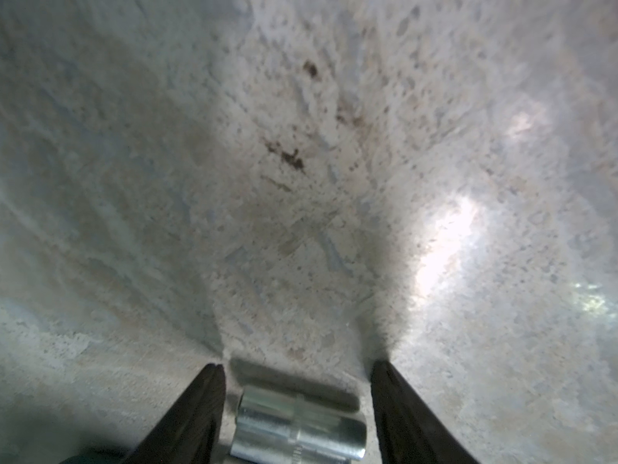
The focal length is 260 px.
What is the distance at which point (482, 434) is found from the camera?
0.11 m

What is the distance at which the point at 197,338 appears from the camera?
0.10m

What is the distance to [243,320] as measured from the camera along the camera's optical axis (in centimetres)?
9.2

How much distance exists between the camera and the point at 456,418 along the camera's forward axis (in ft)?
0.34

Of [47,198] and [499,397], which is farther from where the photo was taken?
[499,397]

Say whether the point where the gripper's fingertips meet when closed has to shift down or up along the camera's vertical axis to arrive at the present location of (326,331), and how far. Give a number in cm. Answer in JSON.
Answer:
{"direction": "up", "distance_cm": 1.8}

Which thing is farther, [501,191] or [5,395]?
[5,395]

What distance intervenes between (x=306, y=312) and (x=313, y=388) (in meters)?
0.04

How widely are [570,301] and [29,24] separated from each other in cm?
16.2

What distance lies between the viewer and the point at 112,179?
74mm

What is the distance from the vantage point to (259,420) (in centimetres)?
9.6

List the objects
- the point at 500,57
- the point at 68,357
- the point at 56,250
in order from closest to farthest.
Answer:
1. the point at 500,57
2. the point at 56,250
3. the point at 68,357

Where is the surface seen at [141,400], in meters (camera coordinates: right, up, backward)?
(-0.076, -0.070, -0.113)

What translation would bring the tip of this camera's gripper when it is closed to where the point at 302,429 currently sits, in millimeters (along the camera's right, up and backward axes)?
(3, -18, -1)

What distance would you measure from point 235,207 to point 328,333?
0.169ft

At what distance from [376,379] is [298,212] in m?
0.06

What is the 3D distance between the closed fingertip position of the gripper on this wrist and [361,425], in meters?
0.03

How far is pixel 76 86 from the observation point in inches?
2.53

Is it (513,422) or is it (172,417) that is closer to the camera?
(172,417)

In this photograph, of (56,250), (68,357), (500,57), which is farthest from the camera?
(68,357)

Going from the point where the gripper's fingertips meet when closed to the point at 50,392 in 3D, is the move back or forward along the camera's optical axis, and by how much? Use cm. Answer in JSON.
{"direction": "forward", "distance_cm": 2.0}

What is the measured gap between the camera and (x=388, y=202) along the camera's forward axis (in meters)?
0.07

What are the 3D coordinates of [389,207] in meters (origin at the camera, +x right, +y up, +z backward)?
(0.022, 0.006, -0.073)

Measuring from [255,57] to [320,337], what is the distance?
81 mm

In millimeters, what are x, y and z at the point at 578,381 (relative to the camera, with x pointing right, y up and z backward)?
(91, -47, -95)

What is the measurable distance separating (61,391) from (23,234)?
0.258 ft

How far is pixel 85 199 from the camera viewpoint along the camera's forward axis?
0.08 metres
